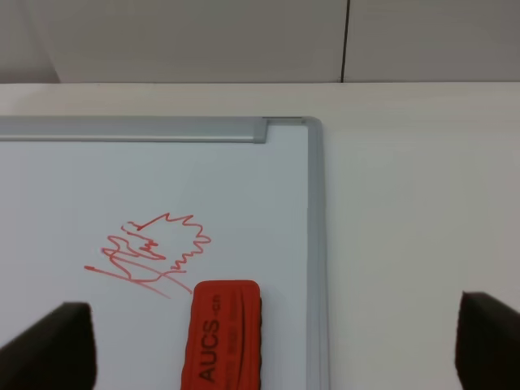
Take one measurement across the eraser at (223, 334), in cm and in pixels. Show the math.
Real span ≈ 5.5 cm
Edges: (188, 334), (261, 334)
Span in pixels = 261 − 188 = 73 px
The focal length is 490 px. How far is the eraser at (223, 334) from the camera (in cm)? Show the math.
Depth = focal length × real span / span in pixels = 490 × 5.5 / 73 = 36.9 cm
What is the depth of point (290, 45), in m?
0.623
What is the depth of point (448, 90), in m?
0.620
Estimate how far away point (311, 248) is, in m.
0.455
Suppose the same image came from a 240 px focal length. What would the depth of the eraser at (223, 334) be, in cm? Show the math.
Depth = focal length × real span / span in pixels = 240 × 5.5 / 73 = 18.1 cm
